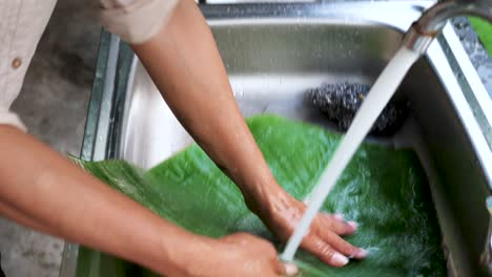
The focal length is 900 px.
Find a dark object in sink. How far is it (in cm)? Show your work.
Pixel: (350, 104)
Edge pixels: (306, 93), (404, 120)
Size in the image = sqrt((404 - 306)^2 + (120 - 93)^2) = 102 px
Real size: about 16.0 cm
Distance = focal length * real size / size in the image = 900 * 16.0 / 102 = 141.2 cm
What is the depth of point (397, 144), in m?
1.434
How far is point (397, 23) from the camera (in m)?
1.417
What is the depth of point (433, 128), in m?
1.376
